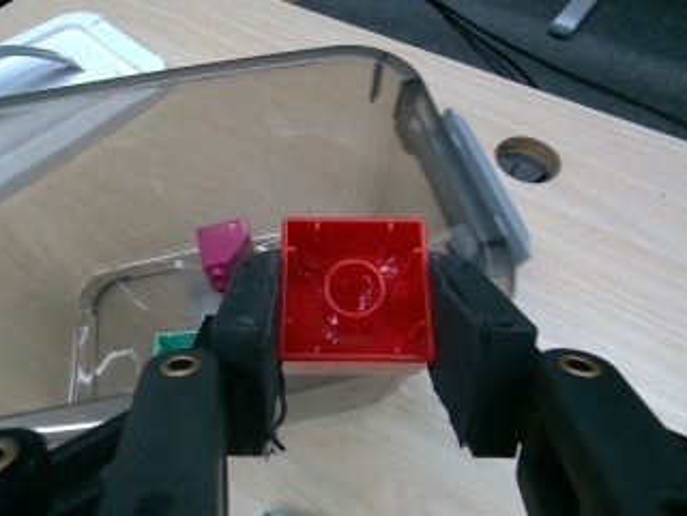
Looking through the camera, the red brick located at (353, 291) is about 11 cm away.
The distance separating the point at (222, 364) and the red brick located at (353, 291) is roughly 4 cm.
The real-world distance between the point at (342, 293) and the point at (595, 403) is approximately 6 cm.
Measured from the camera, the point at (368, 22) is 155 cm away.
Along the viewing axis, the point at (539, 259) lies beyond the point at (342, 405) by 7 cm.
